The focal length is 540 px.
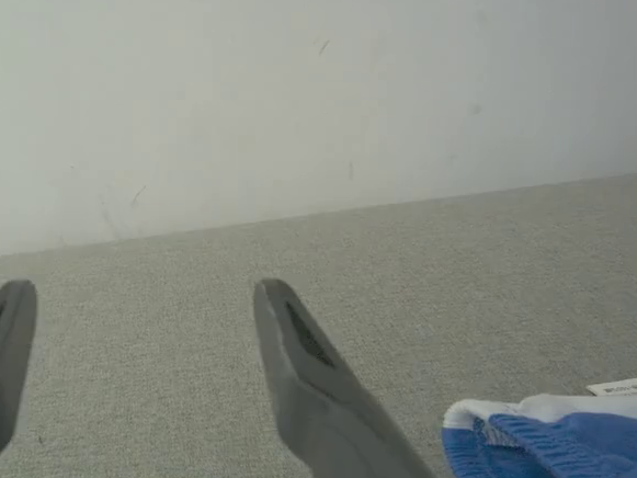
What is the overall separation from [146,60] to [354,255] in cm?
27.8

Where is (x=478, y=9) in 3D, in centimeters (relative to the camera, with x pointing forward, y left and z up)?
(56.2, -14.4, 21.4)

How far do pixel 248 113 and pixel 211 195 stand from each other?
0.317 feet

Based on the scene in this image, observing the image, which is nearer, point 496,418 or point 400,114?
point 496,418

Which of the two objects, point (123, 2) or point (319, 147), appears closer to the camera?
point (123, 2)

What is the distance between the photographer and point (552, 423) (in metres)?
0.217

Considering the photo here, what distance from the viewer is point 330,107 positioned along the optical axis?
57.1 cm

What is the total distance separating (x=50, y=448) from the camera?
9.53 inches

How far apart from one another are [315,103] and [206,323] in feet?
1.009

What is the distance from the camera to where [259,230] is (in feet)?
1.521

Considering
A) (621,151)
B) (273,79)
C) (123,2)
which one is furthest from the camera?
(621,151)

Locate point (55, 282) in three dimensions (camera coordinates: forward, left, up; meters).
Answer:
(0.386, 0.201, -0.034)

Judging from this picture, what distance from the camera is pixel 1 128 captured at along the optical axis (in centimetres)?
49.0

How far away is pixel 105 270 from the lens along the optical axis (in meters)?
0.400

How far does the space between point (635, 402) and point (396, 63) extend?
0.396 meters

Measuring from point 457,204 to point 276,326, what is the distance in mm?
419

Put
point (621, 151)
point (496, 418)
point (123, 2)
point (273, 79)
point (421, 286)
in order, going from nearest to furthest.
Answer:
point (496, 418) < point (421, 286) < point (123, 2) < point (273, 79) < point (621, 151)

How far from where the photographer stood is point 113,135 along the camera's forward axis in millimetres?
525

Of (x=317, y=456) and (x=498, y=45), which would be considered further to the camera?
(x=498, y=45)

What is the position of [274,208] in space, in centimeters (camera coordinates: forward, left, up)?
(60.9, 4.9, 3.3)

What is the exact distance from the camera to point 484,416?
216mm

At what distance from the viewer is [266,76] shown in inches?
21.22

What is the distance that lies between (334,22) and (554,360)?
363mm
